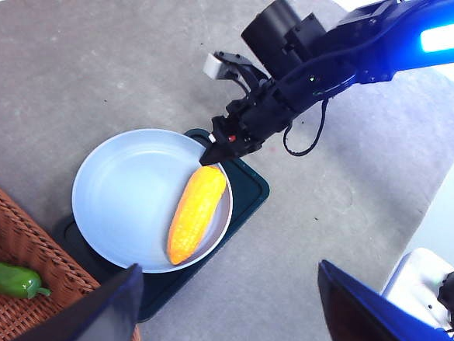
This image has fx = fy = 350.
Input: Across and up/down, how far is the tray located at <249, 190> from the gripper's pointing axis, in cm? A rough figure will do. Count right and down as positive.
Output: 3, 12
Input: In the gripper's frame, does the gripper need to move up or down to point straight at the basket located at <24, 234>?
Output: down
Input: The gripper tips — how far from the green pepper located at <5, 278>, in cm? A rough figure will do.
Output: 34
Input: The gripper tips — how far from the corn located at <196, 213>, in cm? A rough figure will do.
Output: 33
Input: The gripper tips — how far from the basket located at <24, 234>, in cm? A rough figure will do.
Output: 34
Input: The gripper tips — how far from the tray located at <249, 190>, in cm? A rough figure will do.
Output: 41
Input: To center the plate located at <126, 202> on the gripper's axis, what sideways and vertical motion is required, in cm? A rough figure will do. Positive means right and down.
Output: -14, 12
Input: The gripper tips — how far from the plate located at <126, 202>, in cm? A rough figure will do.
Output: 39
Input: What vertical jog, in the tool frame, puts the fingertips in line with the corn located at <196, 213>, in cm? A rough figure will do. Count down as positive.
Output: 12
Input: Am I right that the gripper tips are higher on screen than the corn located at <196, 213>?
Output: no
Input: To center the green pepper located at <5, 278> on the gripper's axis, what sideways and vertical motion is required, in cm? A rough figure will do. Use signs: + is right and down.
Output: -23, 14
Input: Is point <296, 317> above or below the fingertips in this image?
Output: below
